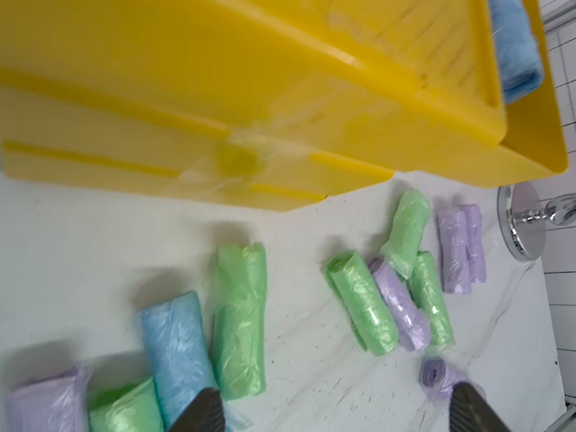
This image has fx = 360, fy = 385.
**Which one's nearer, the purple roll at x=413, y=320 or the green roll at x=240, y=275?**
green roll

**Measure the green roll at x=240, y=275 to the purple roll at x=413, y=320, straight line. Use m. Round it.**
0.22

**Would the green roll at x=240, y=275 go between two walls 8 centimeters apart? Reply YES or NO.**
YES

